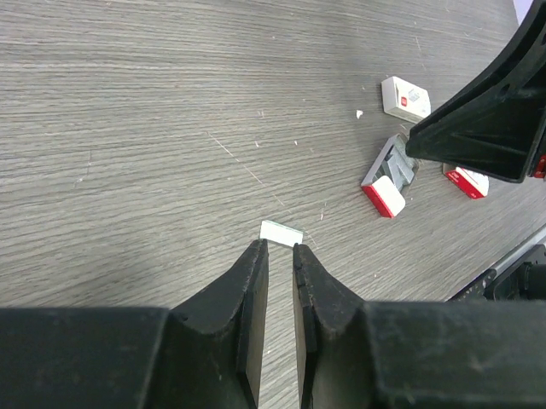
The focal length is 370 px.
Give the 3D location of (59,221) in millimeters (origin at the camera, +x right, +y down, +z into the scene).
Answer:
(-97, 8, 169)

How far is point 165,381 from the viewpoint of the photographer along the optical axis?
37mm

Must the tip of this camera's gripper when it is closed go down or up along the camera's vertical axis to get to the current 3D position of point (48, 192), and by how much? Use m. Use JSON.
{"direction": "up", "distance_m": 0.024}

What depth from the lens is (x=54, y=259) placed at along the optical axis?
165mm

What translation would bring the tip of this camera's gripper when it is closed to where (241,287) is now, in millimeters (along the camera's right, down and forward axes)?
(-10, 3, -54)

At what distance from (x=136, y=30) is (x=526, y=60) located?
0.218m

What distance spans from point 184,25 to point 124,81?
0.185 ft

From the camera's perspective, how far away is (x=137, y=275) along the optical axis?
18.5 cm

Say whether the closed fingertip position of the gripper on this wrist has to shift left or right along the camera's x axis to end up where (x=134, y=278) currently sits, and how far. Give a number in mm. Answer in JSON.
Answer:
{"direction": "left", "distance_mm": 71}

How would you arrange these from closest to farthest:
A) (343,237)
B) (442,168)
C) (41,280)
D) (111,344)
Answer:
(111,344) < (41,280) < (343,237) < (442,168)

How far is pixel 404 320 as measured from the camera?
0.107ft

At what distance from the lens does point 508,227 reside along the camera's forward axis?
466 mm

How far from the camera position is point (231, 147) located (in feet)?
0.754

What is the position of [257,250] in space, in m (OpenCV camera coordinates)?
(-0.006, 0.016, 0.133)

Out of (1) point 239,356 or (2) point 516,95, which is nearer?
(1) point 239,356

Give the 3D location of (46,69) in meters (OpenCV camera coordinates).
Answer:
(-0.106, -0.063, 0.174)

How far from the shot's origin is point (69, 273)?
0.168 meters

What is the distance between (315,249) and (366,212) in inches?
2.58

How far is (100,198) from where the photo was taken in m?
0.180

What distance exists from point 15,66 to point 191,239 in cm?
11.4

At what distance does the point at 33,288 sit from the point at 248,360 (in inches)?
4.97

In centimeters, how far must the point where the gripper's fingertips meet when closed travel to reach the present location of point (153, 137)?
10.0

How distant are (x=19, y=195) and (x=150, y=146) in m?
0.064

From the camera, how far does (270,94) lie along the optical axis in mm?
255

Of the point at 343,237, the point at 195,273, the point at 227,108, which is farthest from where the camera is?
the point at 343,237

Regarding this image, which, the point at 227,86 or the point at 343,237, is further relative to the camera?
the point at 343,237
